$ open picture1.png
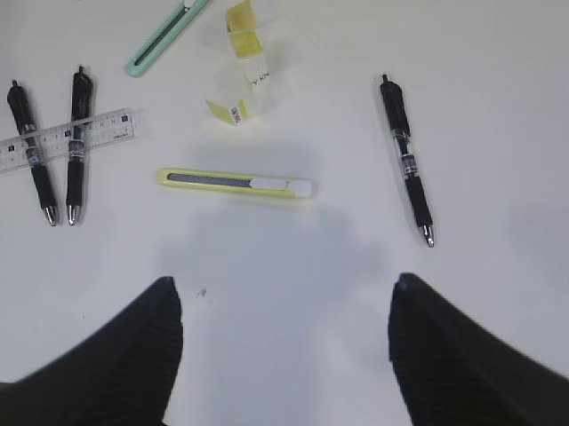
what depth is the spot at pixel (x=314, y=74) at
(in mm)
377
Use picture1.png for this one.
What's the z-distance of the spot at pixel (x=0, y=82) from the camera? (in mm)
406
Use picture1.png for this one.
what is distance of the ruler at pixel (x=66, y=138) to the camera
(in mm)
371
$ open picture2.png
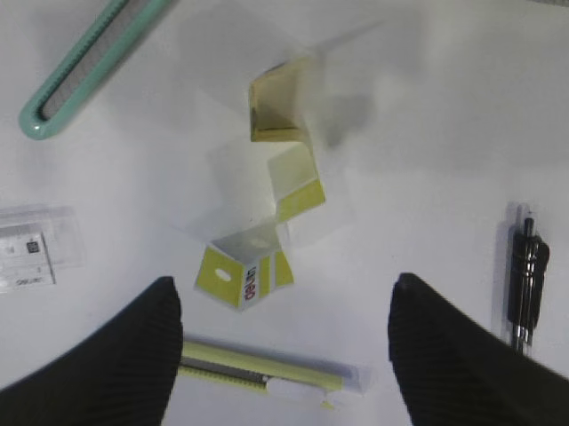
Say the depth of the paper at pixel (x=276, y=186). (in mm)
198
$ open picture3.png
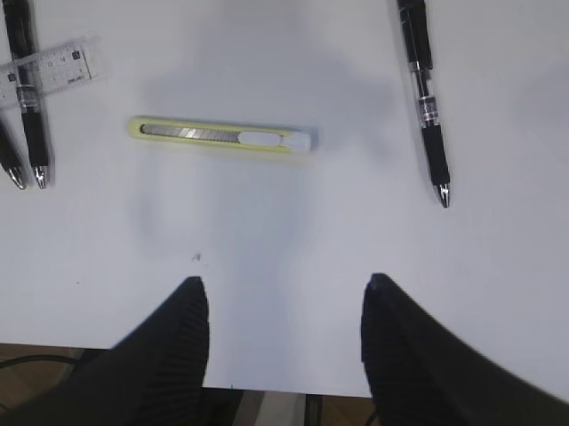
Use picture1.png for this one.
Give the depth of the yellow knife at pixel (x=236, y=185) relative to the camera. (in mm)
347
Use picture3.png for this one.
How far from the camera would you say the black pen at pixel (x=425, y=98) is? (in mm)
278
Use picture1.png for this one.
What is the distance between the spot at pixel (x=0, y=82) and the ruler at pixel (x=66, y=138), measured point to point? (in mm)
103
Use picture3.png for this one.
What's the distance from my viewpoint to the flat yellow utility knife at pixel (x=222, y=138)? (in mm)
296
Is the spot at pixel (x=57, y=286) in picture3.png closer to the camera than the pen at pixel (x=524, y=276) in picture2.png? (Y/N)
N.
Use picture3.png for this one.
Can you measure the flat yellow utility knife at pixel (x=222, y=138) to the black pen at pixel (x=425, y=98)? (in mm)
135
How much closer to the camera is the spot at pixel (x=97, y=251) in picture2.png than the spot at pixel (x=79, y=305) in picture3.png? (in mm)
123
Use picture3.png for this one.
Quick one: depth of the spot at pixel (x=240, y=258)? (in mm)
311
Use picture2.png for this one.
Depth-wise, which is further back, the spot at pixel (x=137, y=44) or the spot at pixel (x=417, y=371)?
spot at pixel (x=137, y=44)
